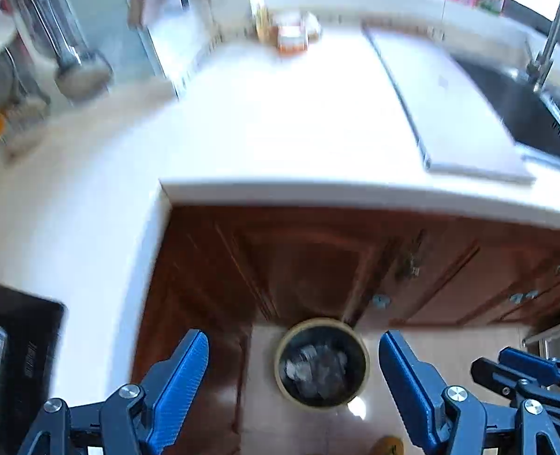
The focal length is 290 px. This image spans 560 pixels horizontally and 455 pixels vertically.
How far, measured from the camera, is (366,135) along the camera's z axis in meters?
0.32

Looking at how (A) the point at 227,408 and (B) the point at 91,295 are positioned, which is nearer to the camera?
(B) the point at 91,295

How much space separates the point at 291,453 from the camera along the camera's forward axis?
2.323 feet

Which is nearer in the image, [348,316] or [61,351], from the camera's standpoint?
[61,351]

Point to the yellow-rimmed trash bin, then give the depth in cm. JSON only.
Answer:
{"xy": [322, 363], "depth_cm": 82.0}

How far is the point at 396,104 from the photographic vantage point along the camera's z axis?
35.2 cm

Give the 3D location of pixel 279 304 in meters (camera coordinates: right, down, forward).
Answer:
(-0.001, 0.196, 0.717)

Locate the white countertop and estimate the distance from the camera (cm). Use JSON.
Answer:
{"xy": [273, 130], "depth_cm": 33.9}

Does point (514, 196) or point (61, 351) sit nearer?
point (61, 351)

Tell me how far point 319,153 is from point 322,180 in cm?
3.8

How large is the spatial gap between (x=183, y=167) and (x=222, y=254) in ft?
0.65

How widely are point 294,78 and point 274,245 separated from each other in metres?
0.26

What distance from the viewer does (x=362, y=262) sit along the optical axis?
444 millimetres

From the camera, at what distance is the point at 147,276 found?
27.8cm

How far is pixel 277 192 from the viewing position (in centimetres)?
31.2

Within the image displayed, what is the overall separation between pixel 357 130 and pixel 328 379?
0.74 m

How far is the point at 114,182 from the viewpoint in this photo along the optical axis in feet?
1.09

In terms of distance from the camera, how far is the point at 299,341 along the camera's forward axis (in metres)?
0.79

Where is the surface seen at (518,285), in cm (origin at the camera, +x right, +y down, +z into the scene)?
(55.0, 11.6, 48.7)
